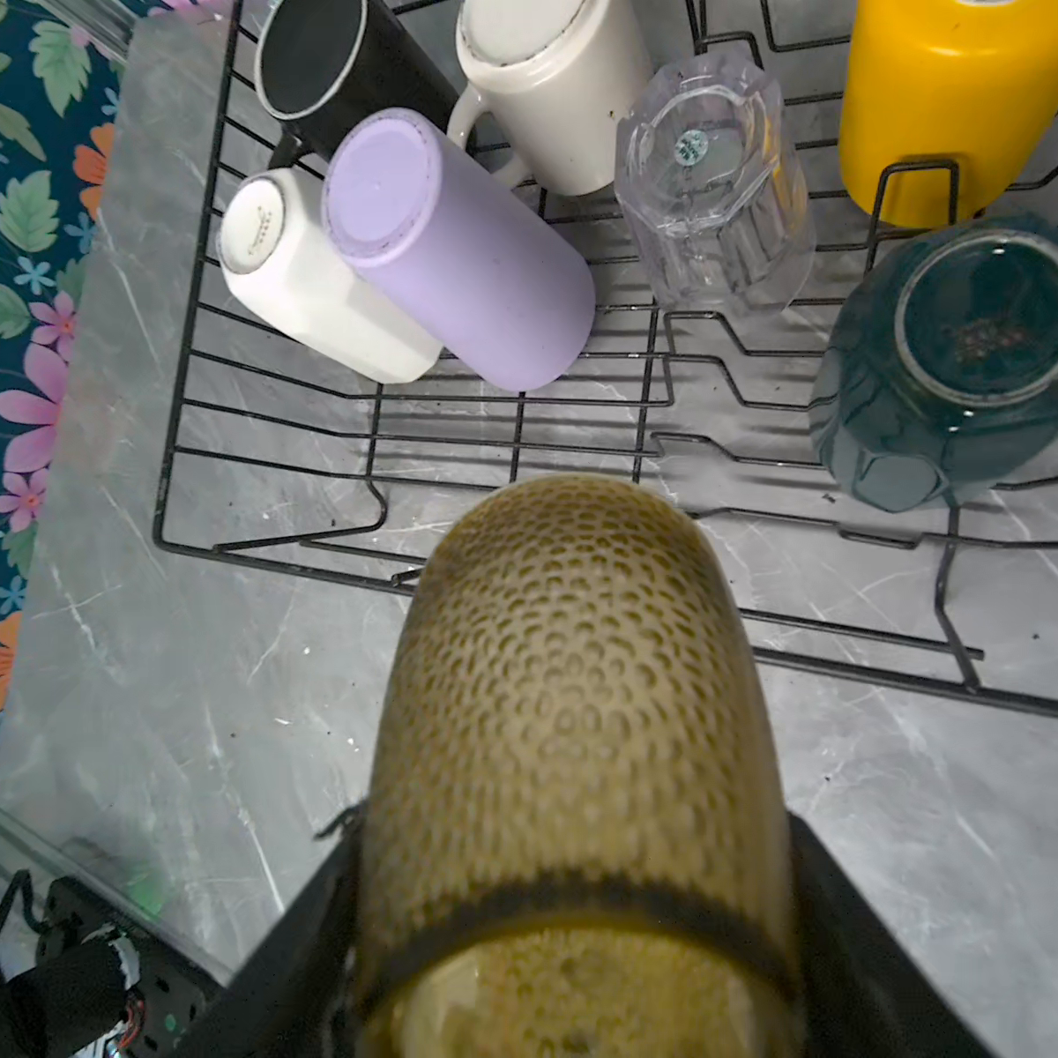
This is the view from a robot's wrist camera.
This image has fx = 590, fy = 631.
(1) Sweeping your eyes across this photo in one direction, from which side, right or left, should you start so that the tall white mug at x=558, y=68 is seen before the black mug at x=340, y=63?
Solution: right
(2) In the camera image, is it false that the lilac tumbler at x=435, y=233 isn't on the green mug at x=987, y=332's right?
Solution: no
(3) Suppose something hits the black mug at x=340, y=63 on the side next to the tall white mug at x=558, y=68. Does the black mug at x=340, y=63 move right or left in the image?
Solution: left
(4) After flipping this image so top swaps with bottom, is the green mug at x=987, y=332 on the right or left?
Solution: right
